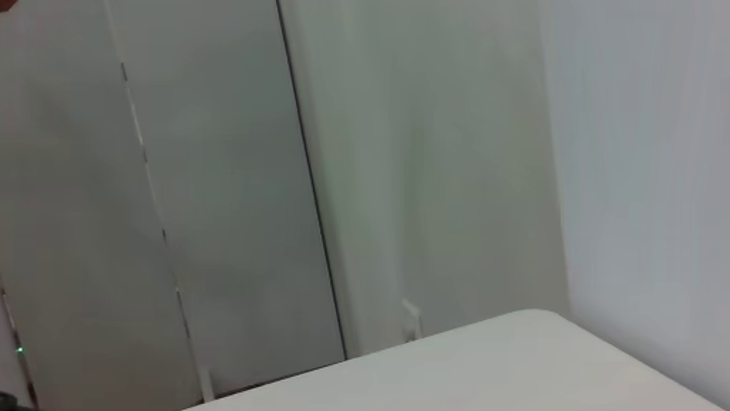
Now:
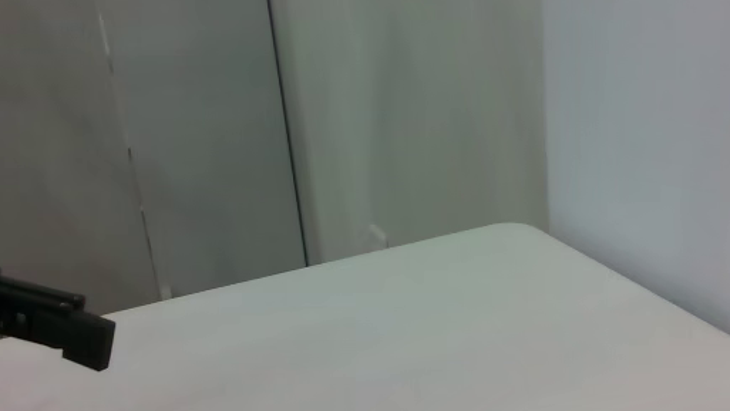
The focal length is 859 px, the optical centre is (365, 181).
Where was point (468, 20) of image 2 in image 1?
[481, 105]
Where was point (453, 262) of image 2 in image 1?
[475, 350]
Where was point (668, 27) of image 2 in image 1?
[663, 125]
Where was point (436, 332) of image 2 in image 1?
out of view
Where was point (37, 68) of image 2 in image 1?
[74, 159]
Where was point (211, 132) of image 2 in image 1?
[242, 212]
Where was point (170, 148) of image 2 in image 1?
[202, 229]
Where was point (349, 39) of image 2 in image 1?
[370, 120]
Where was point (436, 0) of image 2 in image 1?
[449, 85]
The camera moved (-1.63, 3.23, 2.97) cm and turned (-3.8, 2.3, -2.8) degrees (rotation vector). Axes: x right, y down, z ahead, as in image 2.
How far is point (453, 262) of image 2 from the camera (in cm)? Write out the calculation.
Same point in image 1: (475, 350)
Lens distortion: small
With the camera's turn undone = (475, 350) rotated by (3.8, -2.3, 2.8) degrees = (432, 295)
Disparity in y = 295 − 262 = 33 px
Pixels from centre = 295 − 181 = 114 px
Depth = (focal length × move down − pixels from centre × move ahead) / disparity = (859 × 3.23 − 114 × 2.97) / 33 = (2774.57 − 338.58) / 33 = 2435.99 / 33 = 73.8 cm
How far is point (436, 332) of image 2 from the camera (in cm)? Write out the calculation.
Same point in image 1: out of view, so can't triangulate
Estimated depth ≈ 63.3 cm
